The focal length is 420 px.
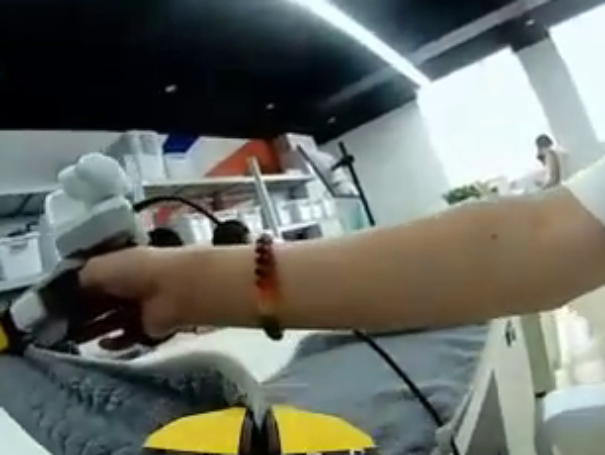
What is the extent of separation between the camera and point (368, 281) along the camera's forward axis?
0.744ft

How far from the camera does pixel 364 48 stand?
4.269m

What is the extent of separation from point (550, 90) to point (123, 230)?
6305mm

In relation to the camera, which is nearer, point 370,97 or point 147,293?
point 147,293

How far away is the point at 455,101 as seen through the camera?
18.775 feet

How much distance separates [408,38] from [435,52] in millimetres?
596

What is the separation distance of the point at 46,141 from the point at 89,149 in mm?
447

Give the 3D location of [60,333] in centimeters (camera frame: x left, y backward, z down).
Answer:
(18.1, -27.1, 8.2)

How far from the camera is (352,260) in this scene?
0.233m

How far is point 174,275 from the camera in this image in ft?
0.851

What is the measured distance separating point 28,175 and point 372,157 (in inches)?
194.05

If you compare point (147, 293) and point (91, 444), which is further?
point (147, 293)

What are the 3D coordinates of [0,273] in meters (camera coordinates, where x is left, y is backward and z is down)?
(1.678, -1.893, 0.271)

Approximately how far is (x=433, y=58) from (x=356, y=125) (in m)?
1.693

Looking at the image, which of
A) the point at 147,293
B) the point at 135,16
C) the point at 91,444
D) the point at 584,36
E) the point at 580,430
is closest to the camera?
the point at 91,444

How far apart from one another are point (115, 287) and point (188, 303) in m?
0.060

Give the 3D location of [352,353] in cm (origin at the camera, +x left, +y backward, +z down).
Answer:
(-7.8, -60.2, 18.6)

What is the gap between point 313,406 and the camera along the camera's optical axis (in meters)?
0.430

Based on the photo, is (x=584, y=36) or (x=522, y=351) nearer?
(x=522, y=351)

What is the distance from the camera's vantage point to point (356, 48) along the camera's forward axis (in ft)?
13.721

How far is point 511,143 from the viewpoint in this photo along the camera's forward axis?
535.9 centimetres

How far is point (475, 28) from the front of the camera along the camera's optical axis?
177.02 inches

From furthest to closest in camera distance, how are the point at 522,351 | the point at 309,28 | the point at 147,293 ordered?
the point at 309,28 → the point at 522,351 → the point at 147,293
